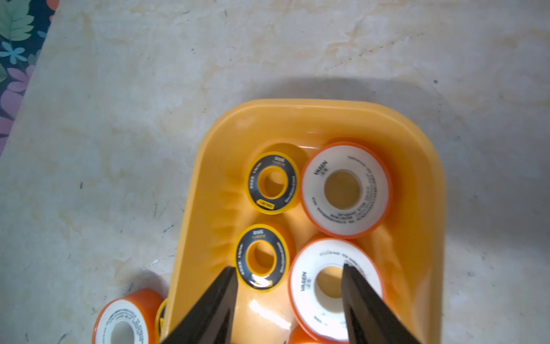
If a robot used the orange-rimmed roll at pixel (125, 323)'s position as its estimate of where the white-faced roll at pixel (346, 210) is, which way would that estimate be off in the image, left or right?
left
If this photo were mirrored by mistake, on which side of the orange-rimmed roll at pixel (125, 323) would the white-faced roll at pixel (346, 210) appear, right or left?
left
